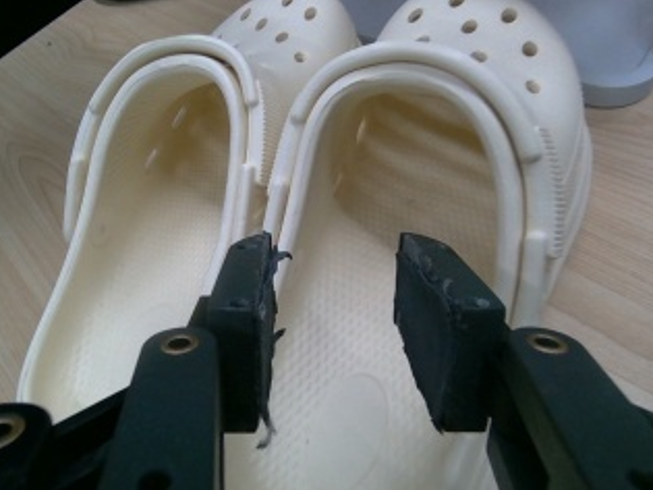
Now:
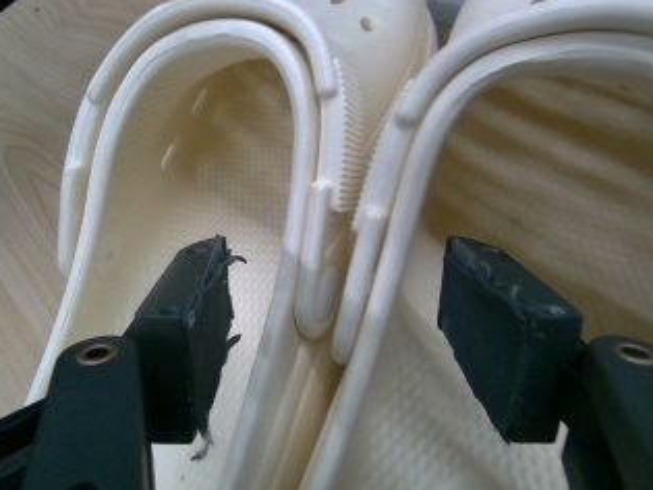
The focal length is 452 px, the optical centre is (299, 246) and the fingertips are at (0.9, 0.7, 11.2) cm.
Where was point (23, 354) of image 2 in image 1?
[30, 319]
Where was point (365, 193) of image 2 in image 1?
[274, 169]
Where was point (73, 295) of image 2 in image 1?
[73, 259]
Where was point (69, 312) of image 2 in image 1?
[68, 272]
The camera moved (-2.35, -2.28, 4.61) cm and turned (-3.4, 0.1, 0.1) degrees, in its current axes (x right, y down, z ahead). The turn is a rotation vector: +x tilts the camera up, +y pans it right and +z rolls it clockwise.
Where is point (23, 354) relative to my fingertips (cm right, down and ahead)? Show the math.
Same point in image 1: (30, 319)
Lens distortion: small
With the camera's turn undone = (30, 319) rotated by (3.4, -0.1, -0.1) degrees = (31, 292)
Disparity in y = 292 - 354 = -62 px
Pixels from centre = 292 - 246 = 46 px
Depth = (focal length · move down - pixels from centre · move ahead) / disparity = (452 · (-2.28) - 46 · 4.61) / (-62) = (-1030.56 - 212.06) / (-62) = -1242.62 / (-62) = 20.0 cm
Right of the camera = (x - centre x) · depth / focal length = (23 - 299) · 20.0 / 452 = -12.2 cm
Down from the camera = (y - centre y) · depth / focal length = (354 - 246) · 20.0 / 452 = 4.8 cm
From the fingertips = (right, down, depth) - fingertips = (-12.2, 4.8, 20.0) - (0.9, 0.7, 11.2) = (-13.1, 4.1, 8.8) cm
Between the fingers? no
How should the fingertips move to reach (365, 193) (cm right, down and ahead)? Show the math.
Same point in image 1: (274, 169)
Lens distortion: small
With the camera's turn undone = (274, 169) rotated by (3.4, -0.1, -0.1) degrees = (273, 141)
Disparity in x = 273 - 365 = -92 px
Pixels from centre = 273 - 299 = -26 px
Depth = (focal length · move right - pixels from centre · move ahead) / disparity = (452 · (-2.35) - (-26) · 4.61) / (-92) = (-1062.2 - (-119.86)) / (-92) = -942.34 / (-92) = 10.2 cm
Right of the camera = (x - centre x) · depth / focal length = (365 - 299) · 10.2 / 452 = 1.5 cm
Down from the camera = (y - centre y) · depth / focal length = (193 - 246) · 10.2 / 452 = -1.2 cm
From the fingertips = (right, down, depth) - fingertips = (1.5, -1.2, 10.2) - (0.9, 0.7, 11.2) = (0.6, -1.9, -1.0) cm
Between the fingers? no
